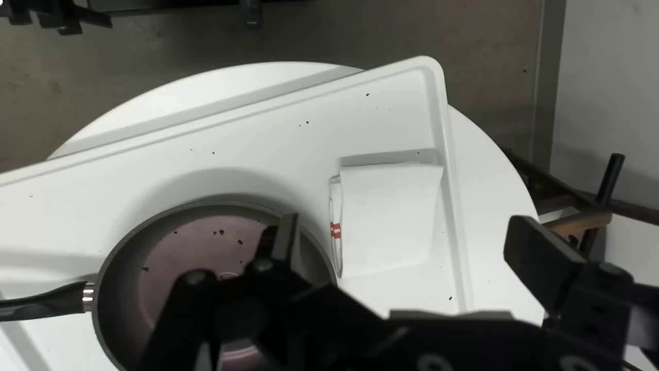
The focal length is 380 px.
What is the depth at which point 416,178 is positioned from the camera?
538 mm

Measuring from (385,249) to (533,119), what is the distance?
4.006 ft

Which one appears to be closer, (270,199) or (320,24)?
(270,199)

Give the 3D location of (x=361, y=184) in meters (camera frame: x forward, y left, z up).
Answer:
(0.523, -0.044, 0.004)

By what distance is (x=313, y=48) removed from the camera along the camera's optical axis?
1.245 meters

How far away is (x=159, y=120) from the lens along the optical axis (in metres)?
0.469

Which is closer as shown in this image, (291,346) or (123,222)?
(291,346)

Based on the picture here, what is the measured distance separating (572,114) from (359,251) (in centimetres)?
114.7

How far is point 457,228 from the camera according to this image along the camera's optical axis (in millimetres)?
571

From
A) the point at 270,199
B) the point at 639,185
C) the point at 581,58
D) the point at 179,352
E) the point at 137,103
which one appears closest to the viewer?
the point at 179,352

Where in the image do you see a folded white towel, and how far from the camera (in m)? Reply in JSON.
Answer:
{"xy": [389, 221], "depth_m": 0.559}

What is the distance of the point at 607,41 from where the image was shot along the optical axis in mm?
1147

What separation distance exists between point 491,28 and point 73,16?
1.318 meters

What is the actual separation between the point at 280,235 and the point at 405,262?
481mm

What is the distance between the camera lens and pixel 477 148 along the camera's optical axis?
0.546 meters

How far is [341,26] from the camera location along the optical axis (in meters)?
1.239

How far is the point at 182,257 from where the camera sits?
1.724ft

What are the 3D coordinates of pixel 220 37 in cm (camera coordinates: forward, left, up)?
(117.5, 34.2, 46.3)
